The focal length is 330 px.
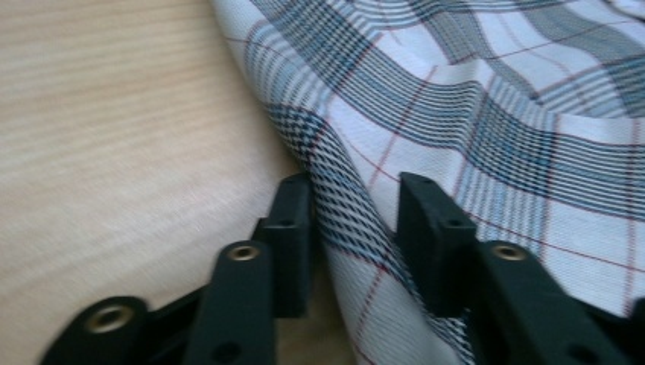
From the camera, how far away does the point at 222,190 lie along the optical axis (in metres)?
0.114

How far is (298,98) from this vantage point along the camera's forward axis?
97 mm

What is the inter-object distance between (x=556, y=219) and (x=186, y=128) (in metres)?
0.146

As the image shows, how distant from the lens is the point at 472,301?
0.237ft

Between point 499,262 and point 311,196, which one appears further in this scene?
point 311,196

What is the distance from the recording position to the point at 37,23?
0.134m

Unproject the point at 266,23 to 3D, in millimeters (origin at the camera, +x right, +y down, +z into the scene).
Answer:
(-23, -66, 136)

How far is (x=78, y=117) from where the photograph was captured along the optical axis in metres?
0.118

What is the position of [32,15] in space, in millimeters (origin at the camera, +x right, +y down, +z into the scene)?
(-119, -69, 135)

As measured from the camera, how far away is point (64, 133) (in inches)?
4.49

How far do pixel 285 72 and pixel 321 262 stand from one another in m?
0.058

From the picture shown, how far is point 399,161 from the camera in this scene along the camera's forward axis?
11.3 cm

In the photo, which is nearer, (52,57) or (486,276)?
(486,276)

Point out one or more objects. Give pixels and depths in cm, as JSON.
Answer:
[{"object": "shirt", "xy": [487, 98], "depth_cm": 14.9}]

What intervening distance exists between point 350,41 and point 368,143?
54 millimetres

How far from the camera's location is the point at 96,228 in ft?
0.334

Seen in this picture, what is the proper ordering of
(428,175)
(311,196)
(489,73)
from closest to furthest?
(311,196)
(428,175)
(489,73)

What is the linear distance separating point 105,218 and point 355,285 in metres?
0.081
